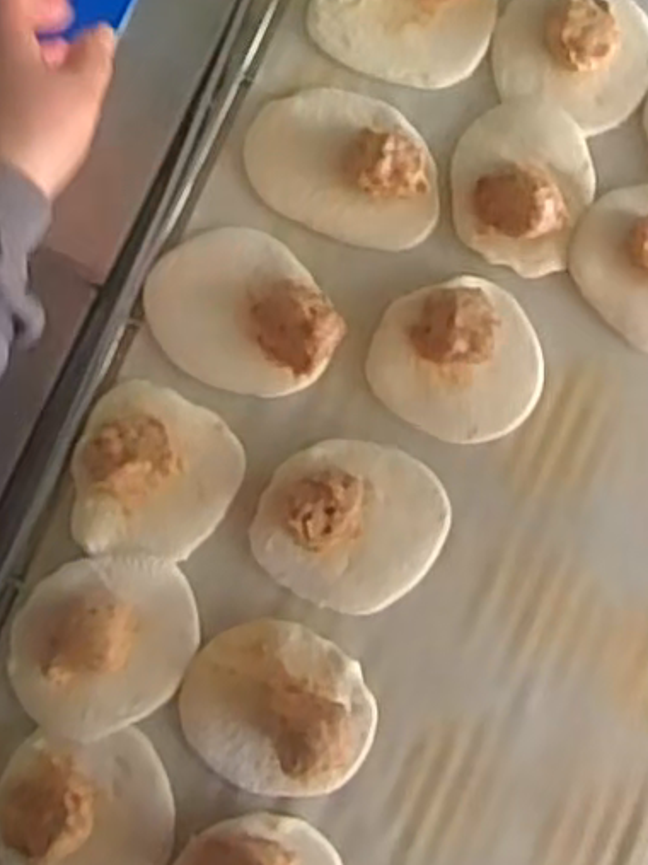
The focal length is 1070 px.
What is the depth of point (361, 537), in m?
0.547
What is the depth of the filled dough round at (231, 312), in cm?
56.5
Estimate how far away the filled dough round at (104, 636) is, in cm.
53.9
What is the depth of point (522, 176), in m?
0.571
